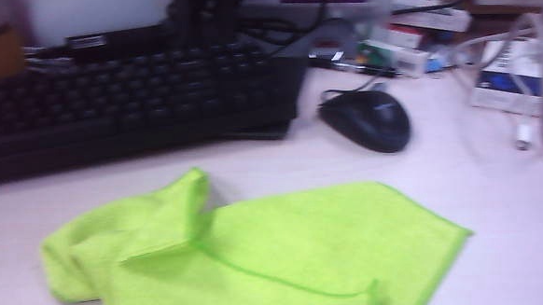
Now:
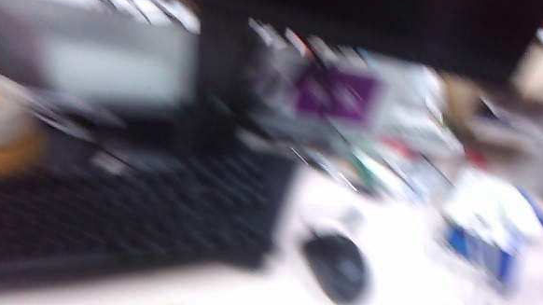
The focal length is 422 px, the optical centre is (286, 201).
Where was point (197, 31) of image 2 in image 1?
out of view
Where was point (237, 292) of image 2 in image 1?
[268, 155]
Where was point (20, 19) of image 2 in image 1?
out of view
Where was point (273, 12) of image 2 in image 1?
out of view
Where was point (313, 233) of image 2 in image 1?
[339, 92]
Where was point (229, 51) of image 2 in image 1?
out of view
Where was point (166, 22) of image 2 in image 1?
out of view
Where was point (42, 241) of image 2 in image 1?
[45, 117]
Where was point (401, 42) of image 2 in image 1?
out of view
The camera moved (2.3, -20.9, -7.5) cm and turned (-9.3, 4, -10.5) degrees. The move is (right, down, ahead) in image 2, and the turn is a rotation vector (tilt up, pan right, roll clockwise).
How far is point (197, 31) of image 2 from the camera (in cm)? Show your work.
In image 1: out of view, so can't triangulate
Depth ≈ 43.2 cm
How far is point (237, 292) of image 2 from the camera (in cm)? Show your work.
In image 1: (268, 155)
Lens distortion: small
Corrected for the turn = (268, 155) rotated by (9.3, -4, 10.5) degrees = (253, 78)
Shift in y = 78 − 292 = -214 px
Pixels from centre = 78 − 201 = -123 px
Depth = (focal length × move down − pixels from centre × move ahead) / shift = (422 × (-20.9) − (-123) × (-7.5)) / (-214) = (-8819.8 − 922.5) / (-214) = -9742.3 / (-214) = 45.5 cm
